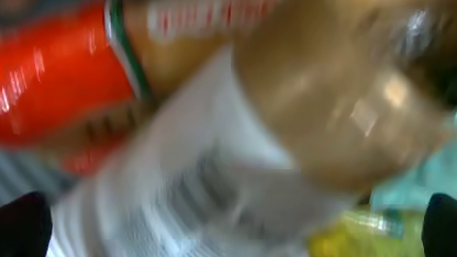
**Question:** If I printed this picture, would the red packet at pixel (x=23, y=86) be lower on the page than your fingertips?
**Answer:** No.

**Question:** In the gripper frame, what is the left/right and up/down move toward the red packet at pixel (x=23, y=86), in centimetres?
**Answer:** Move 6.5 centimetres to the left and 2.3 centimetres up.

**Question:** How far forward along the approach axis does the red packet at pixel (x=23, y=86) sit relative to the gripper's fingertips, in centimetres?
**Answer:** 3.0 centimetres from the fingertips.

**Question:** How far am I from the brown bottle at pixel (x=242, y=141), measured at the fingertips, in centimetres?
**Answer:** That's about 2.7 centimetres.

